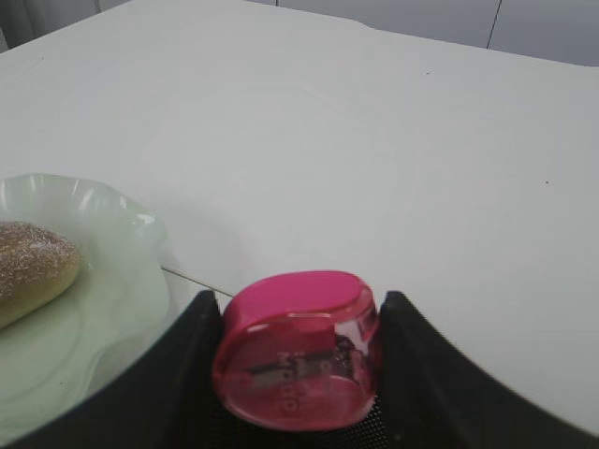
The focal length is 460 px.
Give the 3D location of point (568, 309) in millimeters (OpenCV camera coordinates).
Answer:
(194, 74, 336)

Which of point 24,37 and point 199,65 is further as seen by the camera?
point 24,37

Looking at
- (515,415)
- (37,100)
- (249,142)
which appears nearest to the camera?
(515,415)

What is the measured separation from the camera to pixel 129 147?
1.599 ft

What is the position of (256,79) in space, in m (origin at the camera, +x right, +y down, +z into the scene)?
(-0.059, -0.170, 0.619)

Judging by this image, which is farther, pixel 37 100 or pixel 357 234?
pixel 37 100

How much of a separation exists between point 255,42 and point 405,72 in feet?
0.789

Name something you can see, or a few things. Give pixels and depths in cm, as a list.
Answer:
- pink pencil sharpener (298, 347): 10.2 cm

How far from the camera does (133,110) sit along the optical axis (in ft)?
1.794

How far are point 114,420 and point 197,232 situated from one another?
330 mm

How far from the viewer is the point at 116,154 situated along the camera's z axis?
0.476 m

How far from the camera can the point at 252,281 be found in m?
0.351

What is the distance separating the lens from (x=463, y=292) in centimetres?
34.6

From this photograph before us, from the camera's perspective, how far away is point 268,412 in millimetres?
108

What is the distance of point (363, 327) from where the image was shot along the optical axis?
0.103 metres

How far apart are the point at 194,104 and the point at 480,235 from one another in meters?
0.362

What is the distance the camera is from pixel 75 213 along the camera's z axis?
35.5 centimetres

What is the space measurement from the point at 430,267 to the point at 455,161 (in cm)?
16.2
